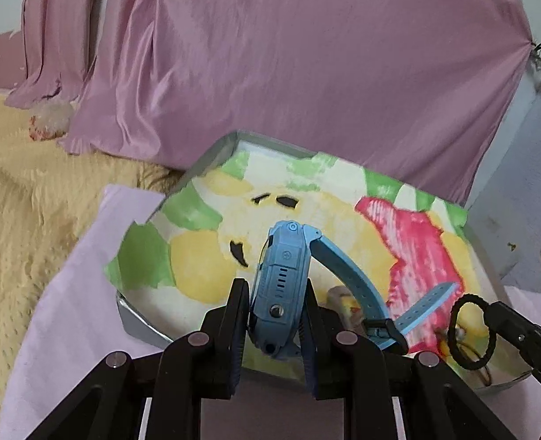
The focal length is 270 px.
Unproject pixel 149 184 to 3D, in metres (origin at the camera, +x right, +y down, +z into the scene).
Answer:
(-0.279, -0.081, 0.581)

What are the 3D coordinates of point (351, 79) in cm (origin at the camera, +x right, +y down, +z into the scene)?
(26.3, -46.0, 77.8)

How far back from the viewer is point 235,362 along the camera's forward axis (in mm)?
76

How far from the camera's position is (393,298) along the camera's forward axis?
0.215m

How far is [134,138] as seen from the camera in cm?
60.5

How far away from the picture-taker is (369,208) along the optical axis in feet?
0.986

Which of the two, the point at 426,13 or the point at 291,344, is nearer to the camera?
the point at 291,344

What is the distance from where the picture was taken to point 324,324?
86 millimetres

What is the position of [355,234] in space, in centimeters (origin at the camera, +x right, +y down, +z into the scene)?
(8.7, 1.5, 26.9)

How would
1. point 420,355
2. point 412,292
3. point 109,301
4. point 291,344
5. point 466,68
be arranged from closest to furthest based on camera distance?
point 420,355
point 291,344
point 109,301
point 412,292
point 466,68

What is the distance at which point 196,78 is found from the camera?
71.3 centimetres

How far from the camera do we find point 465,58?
674 millimetres

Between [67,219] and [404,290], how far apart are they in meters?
0.617

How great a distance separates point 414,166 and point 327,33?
0.576m

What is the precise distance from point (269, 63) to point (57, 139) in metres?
0.777

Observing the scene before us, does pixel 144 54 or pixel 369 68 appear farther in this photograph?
pixel 369 68

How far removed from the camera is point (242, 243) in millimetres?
214

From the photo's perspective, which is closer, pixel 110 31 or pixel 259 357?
pixel 259 357

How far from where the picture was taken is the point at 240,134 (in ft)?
0.999

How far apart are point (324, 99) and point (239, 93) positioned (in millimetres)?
277

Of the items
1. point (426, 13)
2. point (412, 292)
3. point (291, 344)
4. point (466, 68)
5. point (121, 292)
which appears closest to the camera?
point (291, 344)

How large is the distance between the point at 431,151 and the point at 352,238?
0.862 metres

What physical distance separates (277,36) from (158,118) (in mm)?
433
